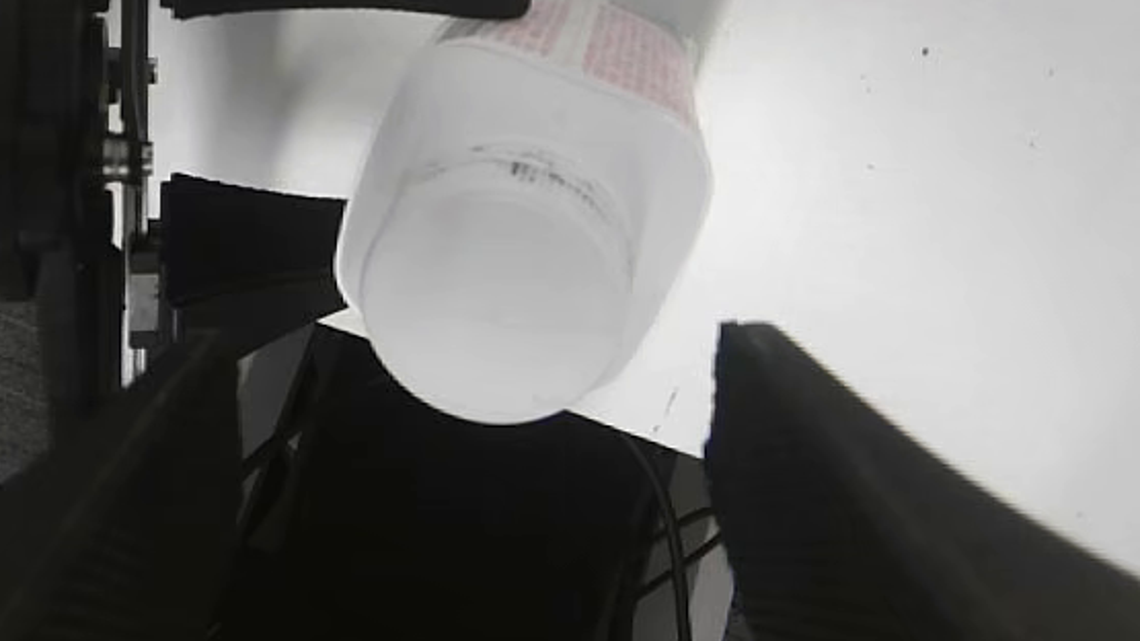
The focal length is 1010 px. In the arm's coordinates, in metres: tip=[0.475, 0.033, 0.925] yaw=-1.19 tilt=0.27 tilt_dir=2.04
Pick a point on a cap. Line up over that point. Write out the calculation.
Cap: pixel (514, 292)
Where the gripper would land: (519, 301)
Error right in the image ≈ -0.001 m
Error up in the image ≈ 0.000 m
Image right, in the arm's axes = (cos(yaw), sin(yaw)) = (cos(-1.19), sin(-1.19)) = (0.372, -0.928)
Image up, in the arm's axes = (-sin(yaw), cos(yaw)) = (0.928, 0.372)
Move = error right × image right + error up × image up = -0.001 × (0.372, -0.928) + 0.000 × (0.928, 0.372) = (0.000, 0.001) m
Goal = tip + move = (0.475, 0.033) + (0.000, 0.001) = (0.475, 0.034) m
Length of the move = √(0.000² + 0.001²) = 0.001 m
Already lined up (within 0.02 m)? 0.001 < 0.02, so yes
